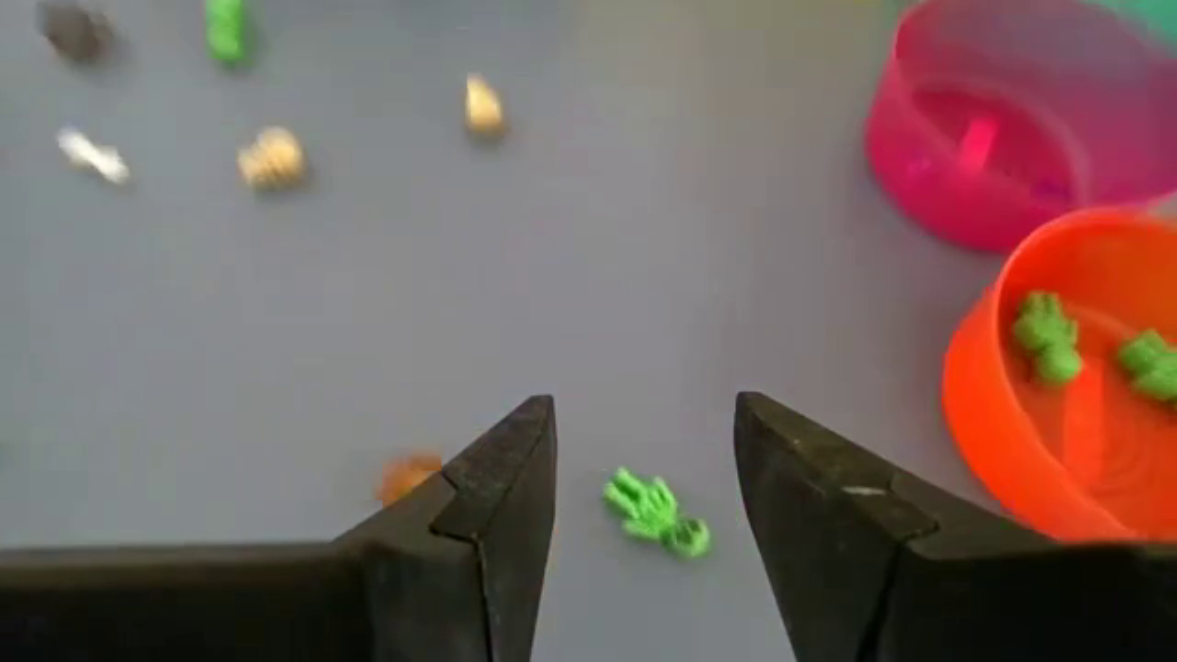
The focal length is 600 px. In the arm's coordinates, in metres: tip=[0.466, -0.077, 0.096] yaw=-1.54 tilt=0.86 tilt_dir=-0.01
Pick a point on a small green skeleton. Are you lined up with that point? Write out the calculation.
Small green skeleton: at (644, 499)
Going straight down, the gripper lands at: (604, 524)
Offset right in the picture ≈ 0.012 m
Offset up in the picture ≈ 0.007 m
Picture right, in the arm's axes = (cos(yaw), sin(yaw)) = (cos(-1.54), sin(-1.54)) = (0.031, -1.000)
Picture up, in the arm's axes = (-sin(yaw), cos(yaw)) = (1.000, 0.031)
Move = offset right * picture right + offset up * picture up = 0.012 * (0.031, -1.000) + 0.007 * (1.000, 0.031) = (0.007, -0.012) m
New position = tip + move = (0.466, -0.077) + (0.007, -0.012) = (0.473, -0.089) m
Distance to move = sqrt(0.007^2 + (-0.012)^2) = 0.014 m
Lined up (within 0.02 m)? 0.014 < 0.02, so yes
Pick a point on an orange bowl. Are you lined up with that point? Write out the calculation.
Orange bowl: at (1069, 449)
Going straight down, the gripper lands at: (604, 524)
Offset right in the picture ≈ 0.163 m
Offset up in the picture ≈ 0.026 m
Picture right, in the arm's axes = (cos(yaw), sin(yaw)) = (cos(-1.54), sin(-1.54)) = (0.031, -1.000)
Picture up, in the arm's axes = (-sin(yaw), cos(yaw)) = (1.000, 0.031)
Move = offset right * picture right + offset up * picture up = 0.163 * (0.031, -1.000) + 0.026 * (1.000, 0.031) = (0.031, -0.162) m
New position = tip + move = (0.466, -0.077) + (0.031, -0.162) = (0.497, -0.239) m
Distance to move = sqrt(0.031^2 + (-0.162)^2) = 0.165 m
Lined up (within 0.02 m)? 0.165 >= 0.02, so no
